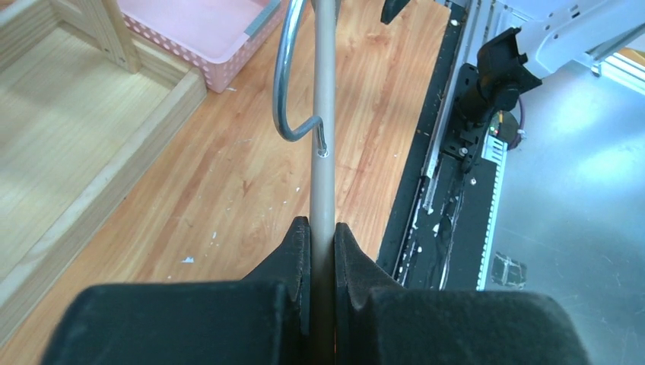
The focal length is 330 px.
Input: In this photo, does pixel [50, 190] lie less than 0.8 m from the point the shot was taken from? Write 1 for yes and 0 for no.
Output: 1
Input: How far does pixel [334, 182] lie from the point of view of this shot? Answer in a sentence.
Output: Pixel [334, 182] is at a depth of 0.135 m.
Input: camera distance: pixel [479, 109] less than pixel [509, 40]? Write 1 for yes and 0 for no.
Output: 0
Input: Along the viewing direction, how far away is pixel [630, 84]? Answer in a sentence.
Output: The depth at pixel [630, 84] is 0.698 m.
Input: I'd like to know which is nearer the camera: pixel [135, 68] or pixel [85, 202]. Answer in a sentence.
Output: In the comparison between pixel [135, 68] and pixel [85, 202], the closer to the camera is pixel [85, 202].
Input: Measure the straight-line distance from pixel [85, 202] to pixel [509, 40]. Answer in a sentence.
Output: The segment joining pixel [85, 202] and pixel [509, 40] has a length of 0.557 m.
